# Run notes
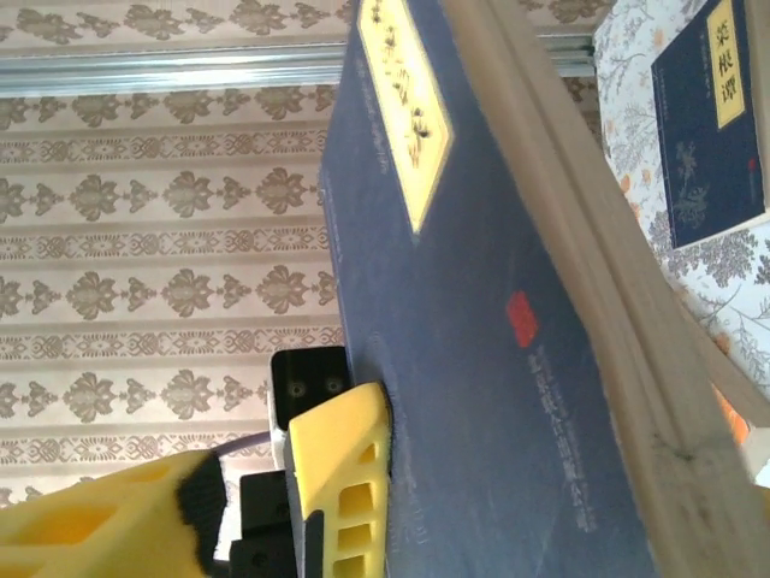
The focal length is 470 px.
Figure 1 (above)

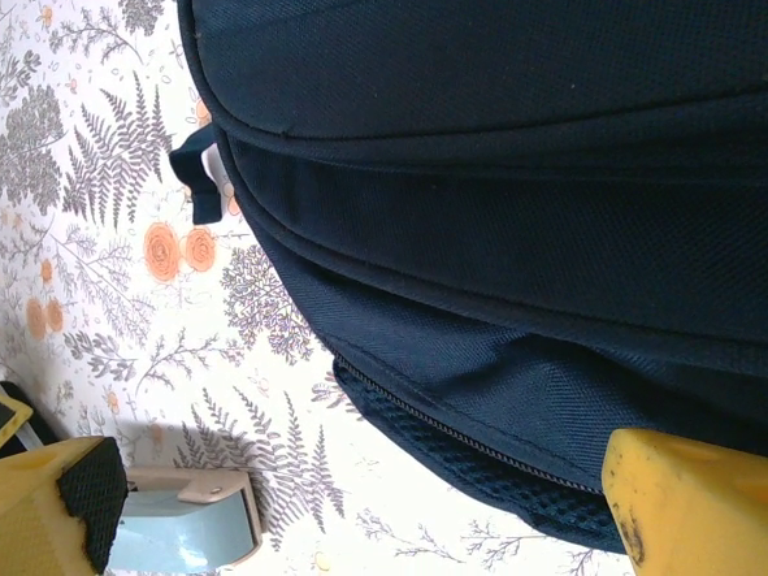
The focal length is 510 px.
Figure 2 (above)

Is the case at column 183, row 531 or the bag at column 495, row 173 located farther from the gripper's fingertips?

The case

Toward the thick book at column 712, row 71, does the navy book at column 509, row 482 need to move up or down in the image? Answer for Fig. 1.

Up

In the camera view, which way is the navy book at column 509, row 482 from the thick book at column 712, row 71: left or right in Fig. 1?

Left

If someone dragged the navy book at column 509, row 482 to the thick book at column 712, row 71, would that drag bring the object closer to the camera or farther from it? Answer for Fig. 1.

Farther

